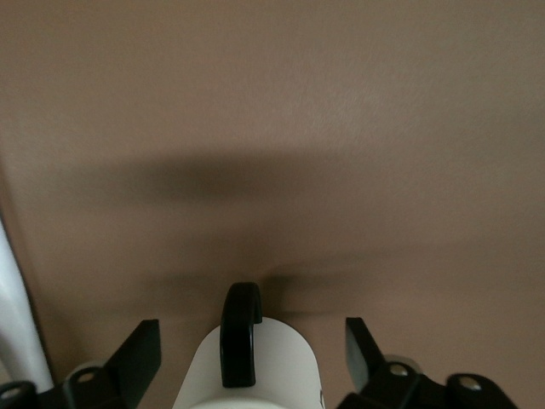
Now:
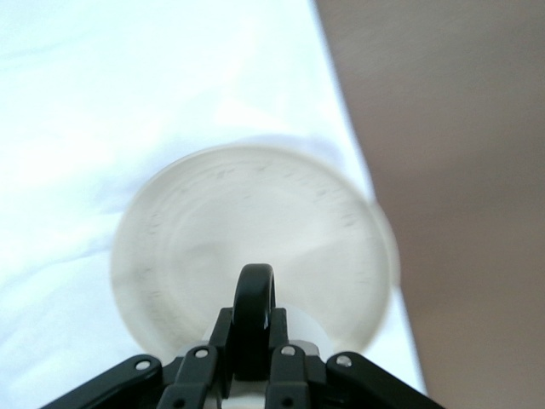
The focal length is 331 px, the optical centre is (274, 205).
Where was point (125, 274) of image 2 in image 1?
out of view
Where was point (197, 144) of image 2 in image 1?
out of view
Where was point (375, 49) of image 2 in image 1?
[40, 185]
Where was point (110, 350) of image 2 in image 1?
out of view
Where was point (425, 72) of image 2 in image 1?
[96, 220]
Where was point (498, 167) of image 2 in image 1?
[183, 339]
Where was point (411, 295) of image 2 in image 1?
out of view
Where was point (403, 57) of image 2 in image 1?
[70, 200]
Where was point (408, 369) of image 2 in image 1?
out of view
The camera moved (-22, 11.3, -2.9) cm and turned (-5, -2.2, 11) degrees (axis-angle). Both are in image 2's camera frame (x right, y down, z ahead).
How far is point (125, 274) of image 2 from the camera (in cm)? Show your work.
Match in image 1: out of view, so can't triangulate
Depth by eye ~ 27.4 cm
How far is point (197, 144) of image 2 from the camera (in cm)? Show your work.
Match in image 1: out of view, so can't triangulate
Depth by eye ~ 25.7 cm
